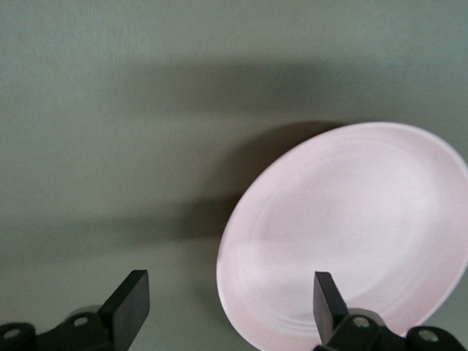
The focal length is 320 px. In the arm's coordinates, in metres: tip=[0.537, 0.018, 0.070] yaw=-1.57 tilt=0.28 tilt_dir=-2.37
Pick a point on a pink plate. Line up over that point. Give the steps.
Pink plate: pixel (370, 203)
Spot straight below the gripper: (220, 249)
Offset right in the image ≈ 0.119 m
Offset up in the image ≈ 0.010 m
Image right, in the arm's axes = (cos(yaw), sin(yaw)) = (cos(-1.57), sin(-1.57)) = (0.001, -1.000)
Image up, in the arm's axes = (-sin(yaw), cos(yaw)) = (1.000, 0.001)
Move = offset right × image right + offset up × image up = 0.119 × (0.001, -1.000) + 0.010 × (1.000, 0.001) = (0.010, -0.119) m
Goal = tip + move = (0.537, 0.018) + (0.010, -0.119) = (0.547, -0.101) m
Length of the move = √(0.010² + (-0.119)²) = 0.119 m
Lined up already (within 0.02 m)? 0.119 ≥ 0.02, so no
